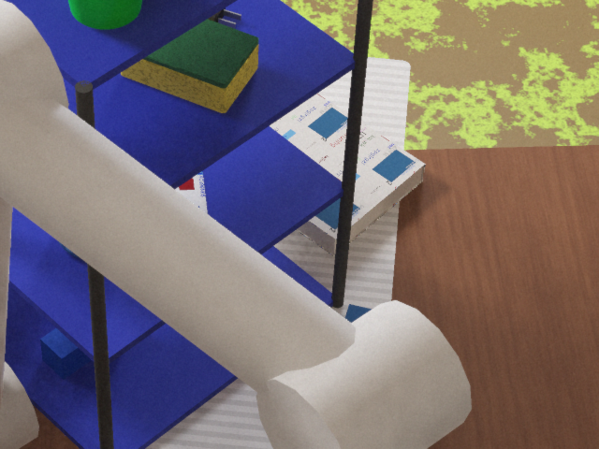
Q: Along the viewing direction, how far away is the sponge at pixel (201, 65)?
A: 164 centimeters or so.
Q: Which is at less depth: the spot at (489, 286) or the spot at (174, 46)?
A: Going with the spot at (174, 46).
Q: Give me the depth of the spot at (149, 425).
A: Close to 186 centimeters.
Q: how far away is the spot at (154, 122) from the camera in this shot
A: 164 centimeters, roughly.
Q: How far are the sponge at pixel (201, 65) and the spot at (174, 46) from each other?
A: It comes to 3 centimeters.
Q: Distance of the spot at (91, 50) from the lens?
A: Close to 144 centimeters.
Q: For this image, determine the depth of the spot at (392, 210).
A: I'd estimate 207 centimeters.
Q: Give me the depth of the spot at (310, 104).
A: Approximately 214 centimeters.
